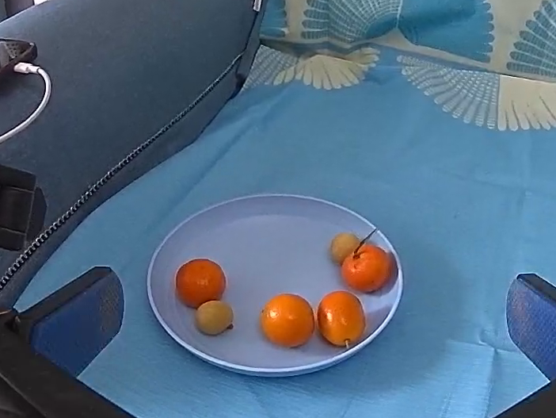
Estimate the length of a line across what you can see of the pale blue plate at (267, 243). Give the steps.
Real size ≈ 19.9 cm
Edge pixels: (147, 285), (401, 285)
Size in the image = 401 - 147 = 254 px
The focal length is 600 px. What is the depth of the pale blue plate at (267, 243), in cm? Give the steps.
Depth = focal length · real size / size in the image = 600 · 19.9 / 254 = 47.0 cm
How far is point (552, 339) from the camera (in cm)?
10.7
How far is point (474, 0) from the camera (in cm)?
74.8
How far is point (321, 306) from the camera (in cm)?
42.2
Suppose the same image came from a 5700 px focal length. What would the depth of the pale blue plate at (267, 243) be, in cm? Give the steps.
Depth = focal length · real size / size in the image = 5700 · 19.9 / 254 = 446.6 cm
